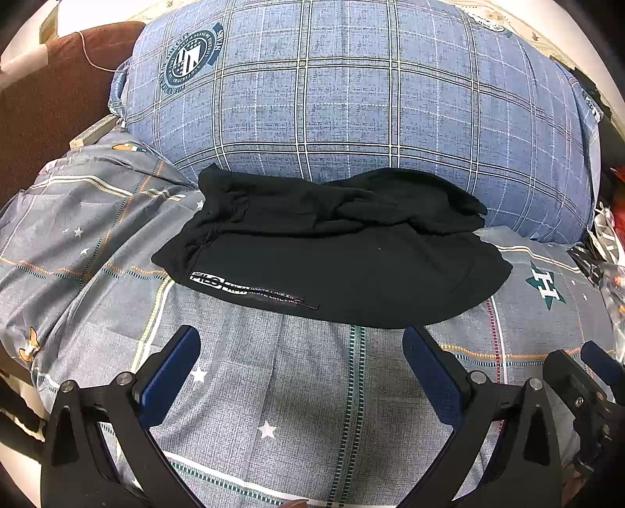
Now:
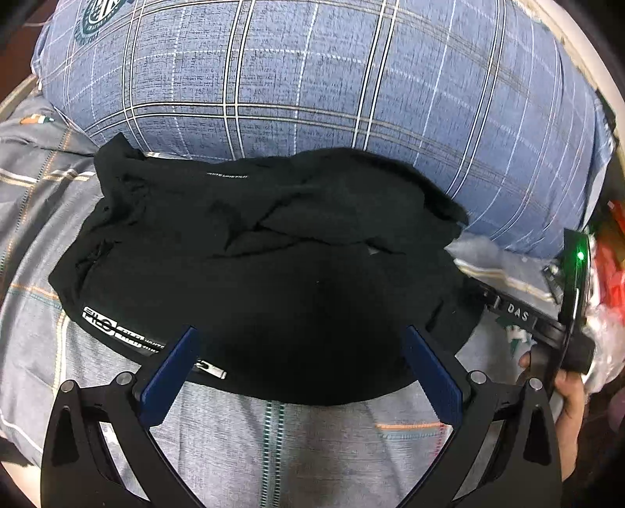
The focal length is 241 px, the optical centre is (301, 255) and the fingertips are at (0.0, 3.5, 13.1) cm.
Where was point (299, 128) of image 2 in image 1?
[351, 158]
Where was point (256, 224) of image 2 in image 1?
[333, 210]
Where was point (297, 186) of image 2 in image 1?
[357, 189]
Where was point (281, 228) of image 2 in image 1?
[350, 213]
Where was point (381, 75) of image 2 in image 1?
[399, 113]
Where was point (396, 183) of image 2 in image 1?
[425, 189]
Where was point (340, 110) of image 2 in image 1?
[377, 141]
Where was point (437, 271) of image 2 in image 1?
[467, 245]
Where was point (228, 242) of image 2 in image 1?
[315, 223]
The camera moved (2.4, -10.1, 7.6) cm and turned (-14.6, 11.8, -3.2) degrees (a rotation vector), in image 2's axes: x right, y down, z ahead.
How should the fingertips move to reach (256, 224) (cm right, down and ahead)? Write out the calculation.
Match in image 1: (333, 210)
Lens distortion: small
Without the rotation = (333, 210) rotated by (14.6, -11.8, 3.2) degrees = (288, 143)
Disparity in y = 143 - 224 = -81 px
Pixels from centre = 143 - 255 = -112 px
Depth = (focal length * move down - pixels from centre * move ahead) / disparity = (241 * (-10.1) - (-112) * 7.6) / (-81) = (-2434.1 - (-851.2)) / (-81) = -1582.9 / (-81) = 19.5 cm
Right of the camera = (x - centre x) * depth / focal length = (256 - 301) * 19.5 / 241 = -3.6 cm
Down from the camera = (y - centre y) * depth / focal length = (224 - 255) * 19.5 / 241 = -2.5 cm
From the fingertips = (right, down, depth) - fingertips = (-3.6, -2.5, 19.5) - (0.0, 3.5, 13.1) = (-3.6, -6.0, 6.4) cm
Is that point where the fingertips would close? no
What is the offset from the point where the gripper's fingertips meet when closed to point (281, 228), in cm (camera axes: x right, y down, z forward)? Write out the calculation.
Match in image 1: (350, 213)
Lens distortion: small
Without the rotation = (350, 213) rotated by (14.6, -11.8, 3.2) degrees = (306, 148)
Disparity in y = 148 - 228 = -80 px
Pixels from centre = 148 - 255 = -107 px
Depth = (focal length * move down - pixels from centre * move ahead) / disparity = (241 * (-10.1) - (-107) * 7.6) / (-80) = (-2434.1 - (-813.2)) / (-80) = -1620.9 / (-80) = 20.3 cm
Right of the camera = (x - centre x) * depth / focal length = (281 - 301) * 20.3 / 241 = -1.7 cm
Down from the camera = (y - centre y) * depth / focal length = (228 - 255) * 20.3 / 241 = -2.3 cm
From the fingertips = (right, down, depth) - fingertips = (-1.7, -2.3, 20.3) - (0.0, 3.5, 13.1) = (-1.7, -5.8, 7.2) cm
Is that point where the fingertips would close? no
